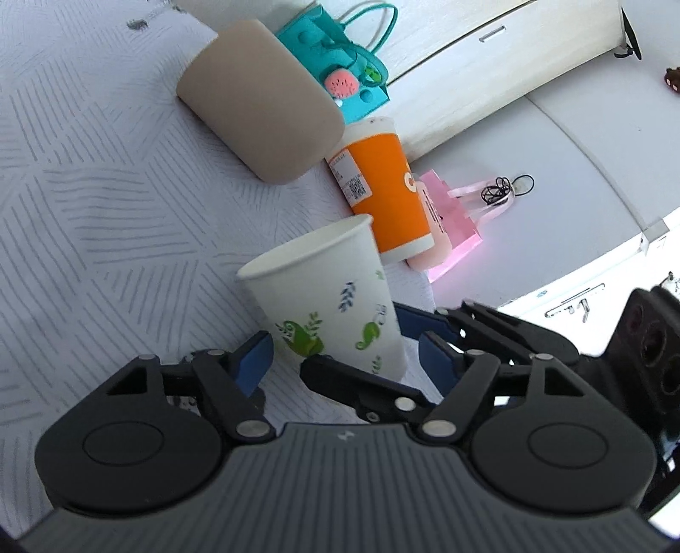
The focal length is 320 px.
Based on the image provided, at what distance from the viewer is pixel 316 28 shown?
19.75 inches

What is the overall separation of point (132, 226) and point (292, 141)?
0.11 m

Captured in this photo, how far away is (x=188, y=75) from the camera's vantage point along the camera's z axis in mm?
146

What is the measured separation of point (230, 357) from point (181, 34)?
272mm

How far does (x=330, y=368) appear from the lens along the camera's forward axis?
0.371 ft

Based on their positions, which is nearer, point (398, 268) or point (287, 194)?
point (287, 194)

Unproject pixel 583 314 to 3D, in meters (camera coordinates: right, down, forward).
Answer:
(0.751, 0.164, 0.777)

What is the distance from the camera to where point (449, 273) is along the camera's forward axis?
0.88 metres

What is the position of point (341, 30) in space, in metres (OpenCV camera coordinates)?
(-0.008, -0.548, 0.608)

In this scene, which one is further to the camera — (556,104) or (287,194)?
(556,104)

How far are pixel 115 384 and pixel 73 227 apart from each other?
0.07 meters

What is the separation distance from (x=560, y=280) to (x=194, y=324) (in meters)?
0.82

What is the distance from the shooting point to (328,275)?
0.12 meters

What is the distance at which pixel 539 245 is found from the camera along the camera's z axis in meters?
0.73

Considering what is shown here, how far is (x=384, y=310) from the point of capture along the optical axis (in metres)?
0.14

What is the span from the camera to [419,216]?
0.29m

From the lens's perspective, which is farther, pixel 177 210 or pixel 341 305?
pixel 177 210

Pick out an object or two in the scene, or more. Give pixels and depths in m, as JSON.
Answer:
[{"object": "pink bag", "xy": [455, 221], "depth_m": 0.850}]
